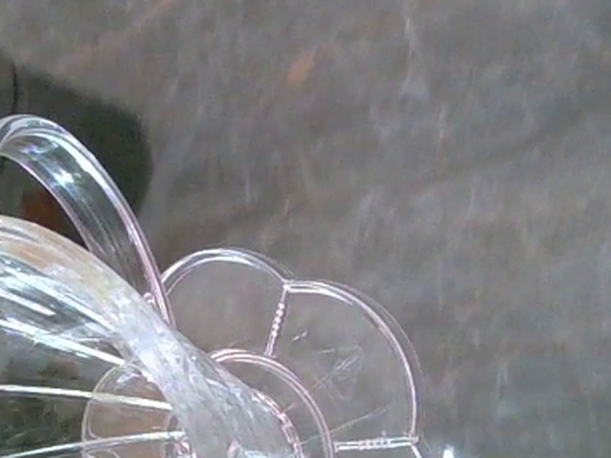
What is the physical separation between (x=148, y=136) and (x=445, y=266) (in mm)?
197

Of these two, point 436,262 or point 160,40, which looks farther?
point 160,40

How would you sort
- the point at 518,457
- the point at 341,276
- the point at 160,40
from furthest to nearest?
the point at 160,40 → the point at 341,276 → the point at 518,457

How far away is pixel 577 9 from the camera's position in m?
0.308

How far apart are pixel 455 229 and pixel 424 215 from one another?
0.054 ft

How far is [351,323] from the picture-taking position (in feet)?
1.074

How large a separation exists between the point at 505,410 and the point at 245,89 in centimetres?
21.6

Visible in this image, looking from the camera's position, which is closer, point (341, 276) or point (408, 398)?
point (408, 398)

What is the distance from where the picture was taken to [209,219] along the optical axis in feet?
1.235

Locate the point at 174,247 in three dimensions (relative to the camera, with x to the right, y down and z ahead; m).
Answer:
(-0.075, 0.011, 0.384)

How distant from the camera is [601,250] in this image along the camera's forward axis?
28.5 cm

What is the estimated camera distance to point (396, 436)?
30.7cm

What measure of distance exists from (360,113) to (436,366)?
131 mm

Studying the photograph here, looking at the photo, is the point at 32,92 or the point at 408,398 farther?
the point at 32,92

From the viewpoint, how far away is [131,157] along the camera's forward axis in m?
0.401

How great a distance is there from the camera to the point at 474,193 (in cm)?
31.3

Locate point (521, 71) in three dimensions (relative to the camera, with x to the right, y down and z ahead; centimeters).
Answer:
(9.7, -7.0, 31.4)

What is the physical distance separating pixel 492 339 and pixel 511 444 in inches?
1.80

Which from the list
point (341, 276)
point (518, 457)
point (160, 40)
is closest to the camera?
point (518, 457)

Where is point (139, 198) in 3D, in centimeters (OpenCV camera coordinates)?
(-9.9, -1.8, 40.2)

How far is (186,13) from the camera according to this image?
410 millimetres

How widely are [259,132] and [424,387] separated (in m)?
0.161

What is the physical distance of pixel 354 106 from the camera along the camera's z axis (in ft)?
1.142
